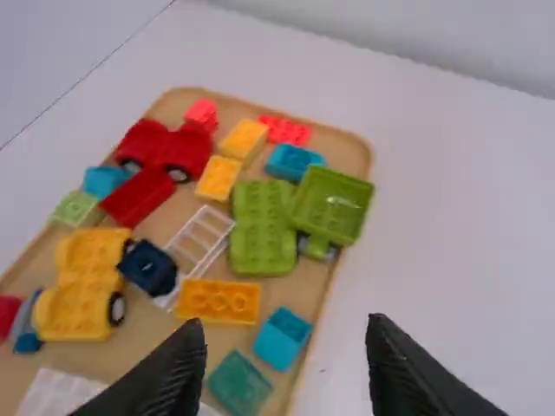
the pale green block at (x=75, y=210) how wide
Answer in inches. Answer in a sentence.
The real-world width of the pale green block at (x=75, y=210) is close to 1.6 in.
What width must the gripper clear to close on the red block at (x=130, y=204) (inches)? Answer in a sentence.
Measured across, the red block at (x=130, y=204) comes to 1.4 in.
Need to know how long the red block at (x=130, y=204) is before moving on. Answer in inches. Answer in a sentence.
The estimated length of the red block at (x=130, y=204) is 2.5 in.
